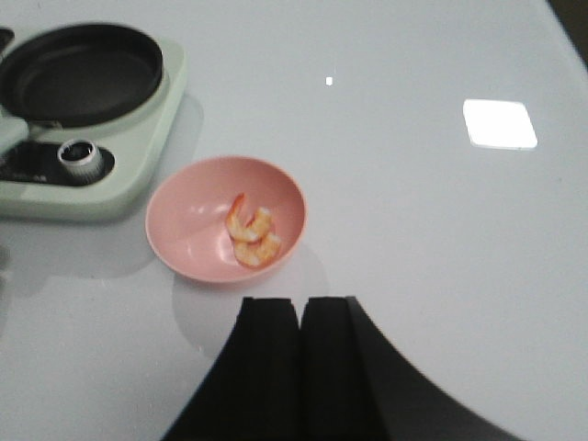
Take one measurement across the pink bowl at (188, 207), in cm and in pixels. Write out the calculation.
Physical span ~ 13.1 cm
Edge pixels: (146, 219), (305, 219)
Span in the image = 305 - 146 = 159 px
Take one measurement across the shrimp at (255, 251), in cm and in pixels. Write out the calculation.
Physical span ~ 4.0 cm
Edge pixels: (236, 257), (279, 245)
Span in the image = sqrt((279 - 236)**2 + (257 - 245)**2) = 45 px
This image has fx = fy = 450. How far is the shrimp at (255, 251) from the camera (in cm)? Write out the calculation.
Depth = focal length * physical span / span in the image = 450 * 4.0 / 45 = 40.0 cm
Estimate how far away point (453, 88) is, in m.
0.576
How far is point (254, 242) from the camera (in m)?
0.406
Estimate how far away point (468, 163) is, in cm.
49.8
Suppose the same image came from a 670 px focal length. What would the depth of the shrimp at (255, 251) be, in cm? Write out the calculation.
Depth = focal length * physical span / span in the image = 670 * 4.0 / 45 = 59.6 cm
